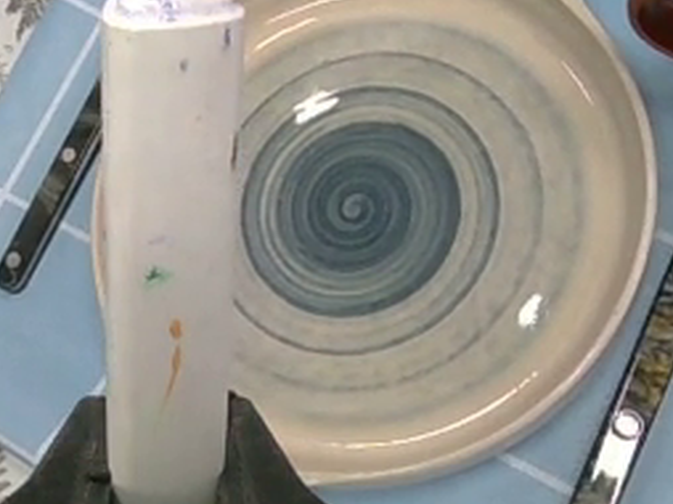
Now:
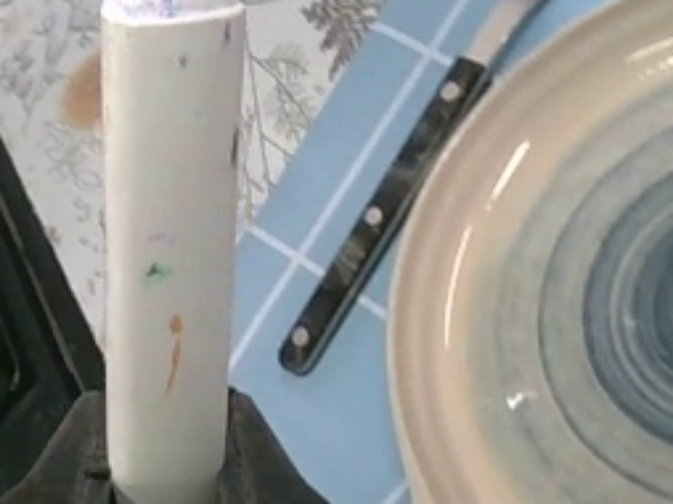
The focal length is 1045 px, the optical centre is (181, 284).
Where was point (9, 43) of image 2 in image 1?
out of view
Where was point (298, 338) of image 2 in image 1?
[11, 261]
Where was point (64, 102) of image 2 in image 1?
out of view
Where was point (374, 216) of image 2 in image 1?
[69, 155]
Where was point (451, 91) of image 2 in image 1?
hidden
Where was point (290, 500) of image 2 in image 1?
on the gripper
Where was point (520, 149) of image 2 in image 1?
hidden
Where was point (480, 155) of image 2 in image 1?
hidden
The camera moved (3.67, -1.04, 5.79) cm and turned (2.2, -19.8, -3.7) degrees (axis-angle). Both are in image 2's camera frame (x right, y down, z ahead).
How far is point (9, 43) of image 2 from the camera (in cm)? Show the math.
In image 1: out of view, so can't triangulate
Depth ≈ 55.0 cm
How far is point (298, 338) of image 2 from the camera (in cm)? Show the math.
In image 1: (11, 261)
Lens distortion: small
Corrected for the turn = (11, 261) rotated by (-2.2, 19.8, 3.7) degrees = (376, 302)
Shift in x = 376 - 298 = 78 px
Pixels from centre = 376 - 181 = 195 px
Depth = (focal length · move right - pixels from centre · move ahead) / shift = (1045 · 3.67 - 195 · 5.79) / 78 = (3835.15 - 1129.05) / 78 = 2706.1 / 78 = 34.7 cm
